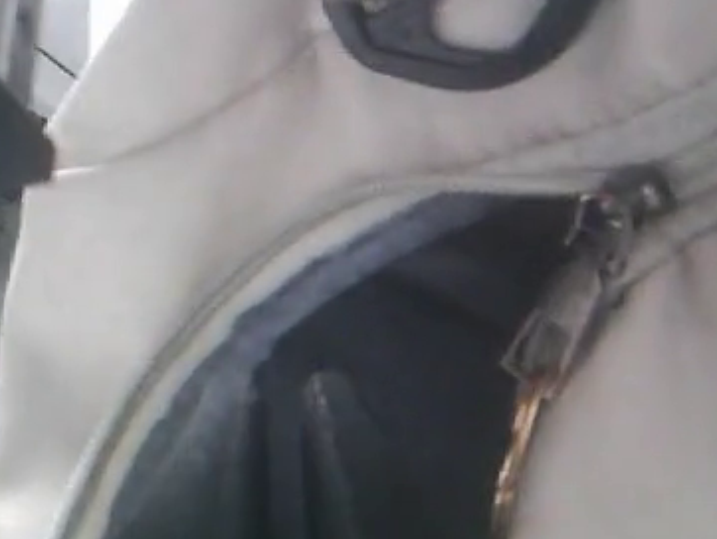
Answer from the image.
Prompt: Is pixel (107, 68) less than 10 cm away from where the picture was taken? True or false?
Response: False.

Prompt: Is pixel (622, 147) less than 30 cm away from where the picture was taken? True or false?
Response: True.

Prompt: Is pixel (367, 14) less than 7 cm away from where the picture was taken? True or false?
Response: False.

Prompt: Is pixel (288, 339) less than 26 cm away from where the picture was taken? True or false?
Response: True.

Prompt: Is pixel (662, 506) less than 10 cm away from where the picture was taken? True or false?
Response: False.

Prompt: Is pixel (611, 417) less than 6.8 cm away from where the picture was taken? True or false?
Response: False.

